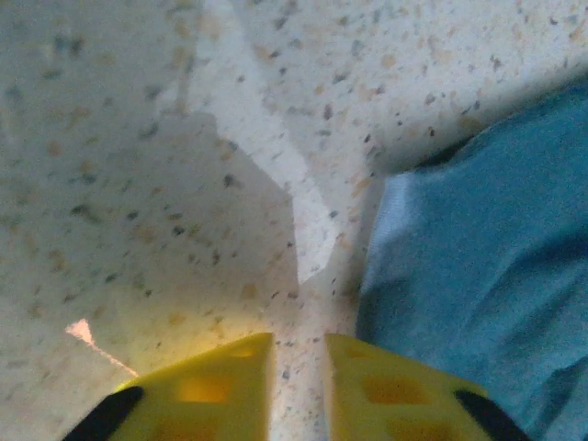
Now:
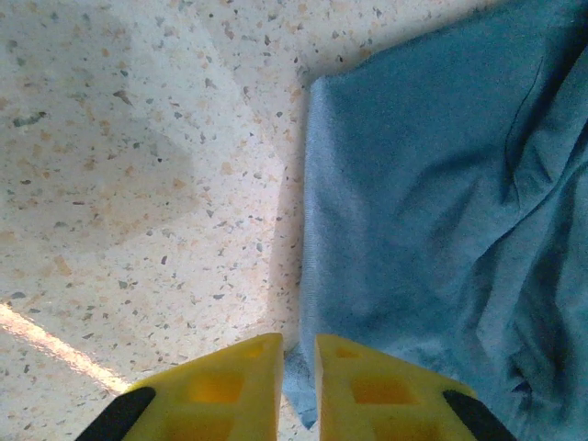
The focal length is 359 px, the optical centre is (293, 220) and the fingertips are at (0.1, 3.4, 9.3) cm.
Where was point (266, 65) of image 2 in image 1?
[323, 149]
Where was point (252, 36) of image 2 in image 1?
[305, 107]
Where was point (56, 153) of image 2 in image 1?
out of view
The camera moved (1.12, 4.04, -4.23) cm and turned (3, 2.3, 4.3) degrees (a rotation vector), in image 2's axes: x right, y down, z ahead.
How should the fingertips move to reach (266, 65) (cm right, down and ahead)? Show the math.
Match in image 1: (323, 149)
Lens distortion: small
With the camera's turn undone = (323, 149) rotated by (-3, -2.3, -4.3) degrees = (304, 167)
Parallax in y = 167 − 65 = 102 px
Pixels from centre = 167 − 220 = -53 px
Depth = (focal length × move down − pixels from centre × move ahead) / parallax = (359 × 4.04 − (-53) × (-4.23)) / 102 = (1450.36 − 224.19) / 102 = 1226.17 / 102 = 12.0 cm
Right of the camera = (x − centre x) × depth / focal length = (266 − 293) × 12.0 / 359 = -0.9 cm
Down from the camera = (y − centre y) × depth / focal length = (65 − 220) × 12.0 / 359 = -5.2 cm
Offset = (right, down, depth) − fingertips = (-0.9, -5.2, 12.0) − (0.1, 3.4, 9.3) = (-1.0, -8.6, 2.7) cm
Between the fingers? no
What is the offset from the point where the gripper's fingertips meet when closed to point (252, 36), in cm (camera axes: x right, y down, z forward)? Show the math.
Match in image 1: (305, 107)
Lens distortion: small
With the camera's turn undone = (305, 107) rotated by (-3, -2.3, -4.3) degrees = (283, 127)
Parallax in y = 127 − 36 = 91 px
Pixels from centre = 127 − 220 = -93 px
Depth = (focal length × move down − pixels from centre × move ahead) / parallax = (359 × 4.04 − (-93) × (-4.23)) / 91 = (1450.36 − 393.39) / 91 = 1056.97 / 91 = 11.6 cm
Right of the camera = (x − centre x) × depth / focal length = (252 − 293) × 11.6 / 359 = -1.3 cm
Down from the camera = (y − centre y) × depth / focal length = (36 − 220) × 11.6 / 359 = -5.9 cm
Offset = (right, down, depth) − fingertips = (-1.3, -5.9, 11.6) − (0.1, 3.4, 9.3) = (-1.4, -9.3, 2.3) cm
Between the fingers? no
